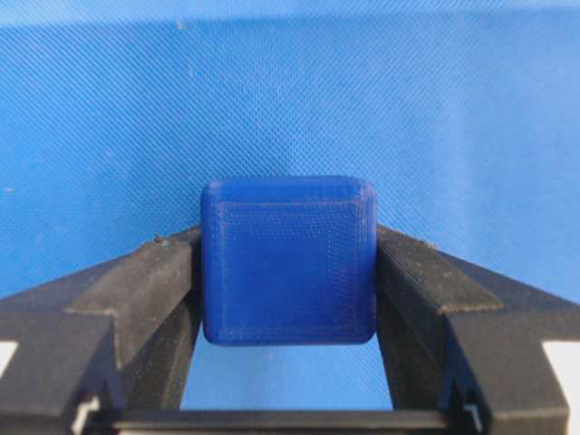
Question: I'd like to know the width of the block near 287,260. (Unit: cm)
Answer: 3.9 cm

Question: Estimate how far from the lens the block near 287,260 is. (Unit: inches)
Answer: 5.0 in

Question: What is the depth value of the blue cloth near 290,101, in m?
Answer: 0.179 m

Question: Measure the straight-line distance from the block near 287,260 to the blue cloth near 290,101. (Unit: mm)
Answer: 69 mm

